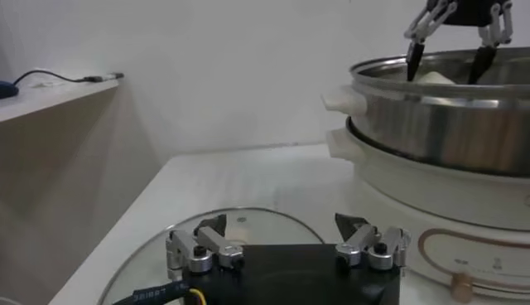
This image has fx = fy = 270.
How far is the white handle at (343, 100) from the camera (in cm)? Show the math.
Actual span ≈ 5.0 cm
Edge pixels: (322, 100), (365, 100)
Span in pixels = 365 − 322 = 43 px
Distance = focal length × actual span / span in pixels = 270 × 5.0 / 43 = 31.4 cm
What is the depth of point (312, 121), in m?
0.69
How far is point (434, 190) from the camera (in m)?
0.26
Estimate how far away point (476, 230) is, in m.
0.25
